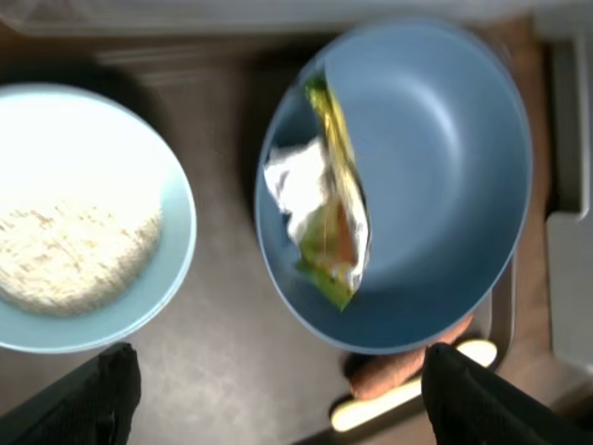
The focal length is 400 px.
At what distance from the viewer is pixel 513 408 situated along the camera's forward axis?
66 millimetres

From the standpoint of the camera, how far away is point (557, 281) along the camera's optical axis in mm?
388

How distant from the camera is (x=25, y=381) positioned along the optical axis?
22.2 cm

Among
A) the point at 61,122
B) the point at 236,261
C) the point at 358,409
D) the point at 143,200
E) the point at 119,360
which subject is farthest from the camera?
the point at 358,409

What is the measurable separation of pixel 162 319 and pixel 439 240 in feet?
0.688

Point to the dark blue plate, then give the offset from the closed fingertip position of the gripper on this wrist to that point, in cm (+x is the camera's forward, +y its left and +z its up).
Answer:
(412, 186), offset (20.8, -9.1, 6.1)

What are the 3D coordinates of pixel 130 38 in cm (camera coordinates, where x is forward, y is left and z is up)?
(21.2, 9.0, 9.9)

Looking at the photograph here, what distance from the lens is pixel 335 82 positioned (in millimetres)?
248

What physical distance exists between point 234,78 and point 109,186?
0.096 meters

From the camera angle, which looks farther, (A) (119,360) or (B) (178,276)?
(B) (178,276)

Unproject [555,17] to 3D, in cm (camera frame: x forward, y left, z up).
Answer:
(31.3, -19.7, 15.6)

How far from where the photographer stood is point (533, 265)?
384 mm

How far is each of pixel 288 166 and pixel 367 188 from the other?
0.275ft

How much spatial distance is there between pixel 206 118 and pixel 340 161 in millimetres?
86

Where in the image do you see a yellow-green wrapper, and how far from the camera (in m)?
[328, 211], 0.243 m

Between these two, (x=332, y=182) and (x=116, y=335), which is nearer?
(x=116, y=335)

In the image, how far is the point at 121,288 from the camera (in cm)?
21.6

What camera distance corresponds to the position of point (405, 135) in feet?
0.951

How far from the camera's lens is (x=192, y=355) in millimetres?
260
